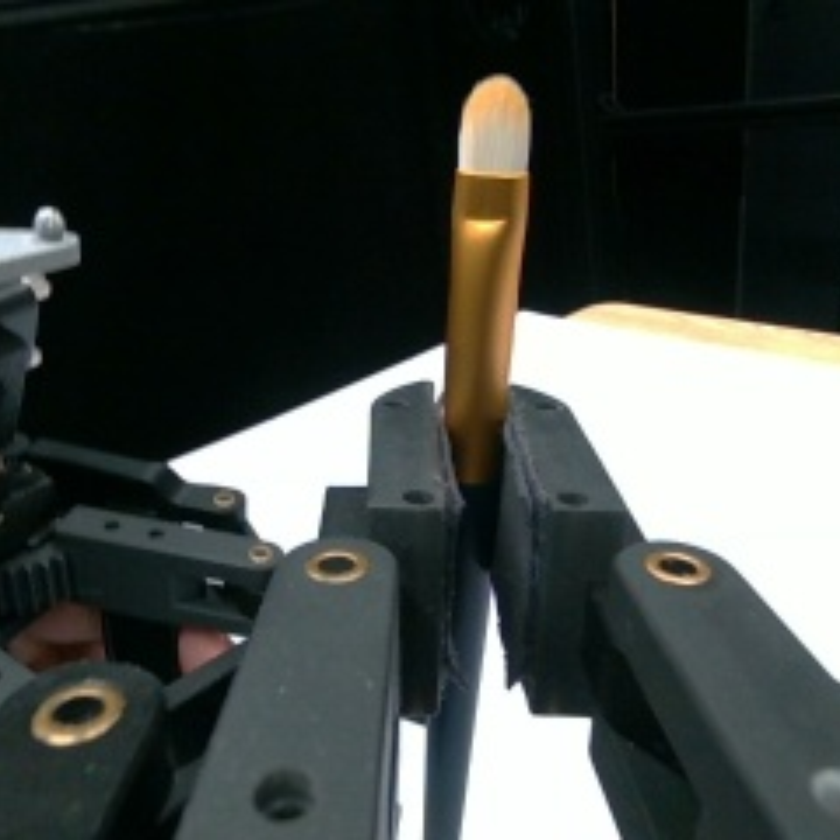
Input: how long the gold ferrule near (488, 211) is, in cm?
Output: About 4 centimeters.
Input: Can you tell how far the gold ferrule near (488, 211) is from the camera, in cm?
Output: About 9 centimeters.
